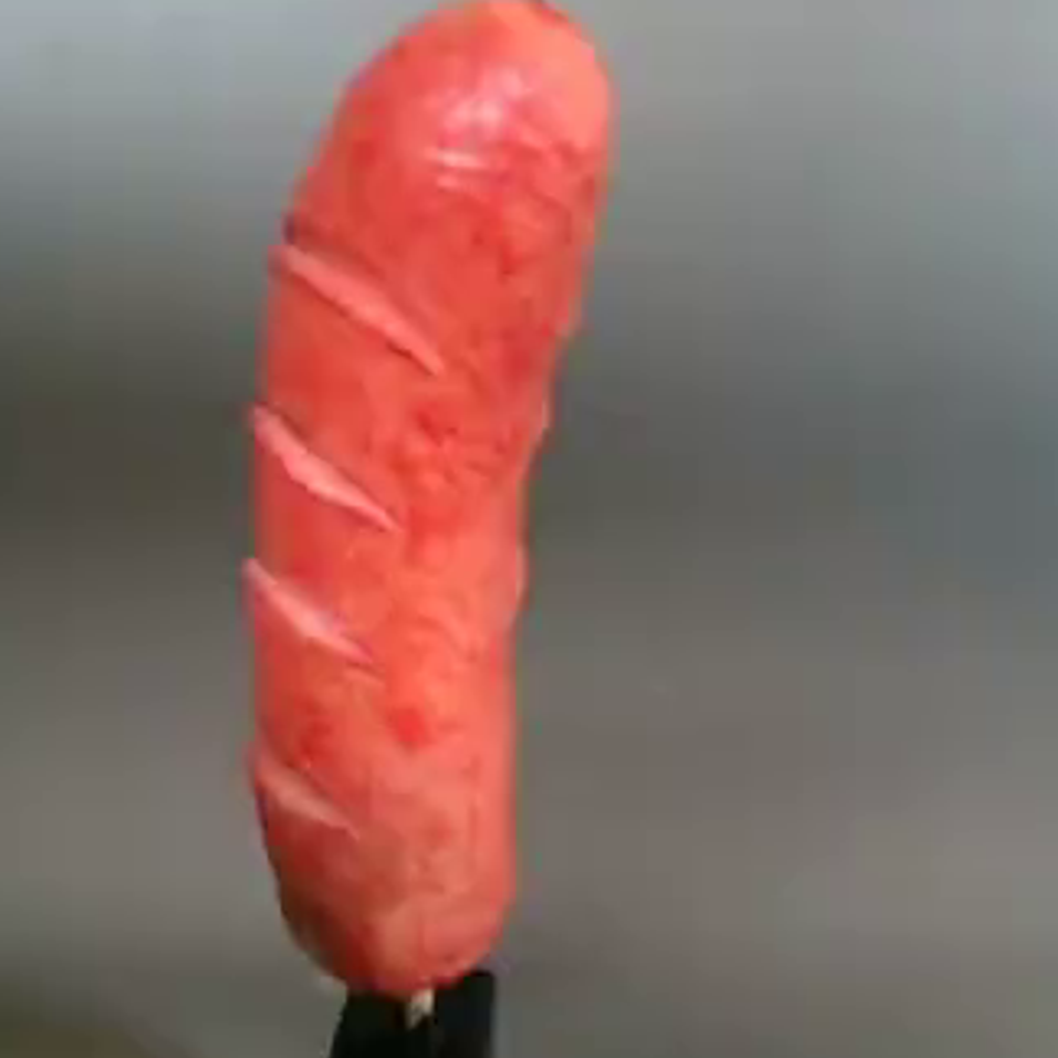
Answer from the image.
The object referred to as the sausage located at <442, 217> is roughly 8.4 centimeters long.
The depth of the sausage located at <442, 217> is 9.6 centimeters.
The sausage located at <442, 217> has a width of 2.3 centimeters.
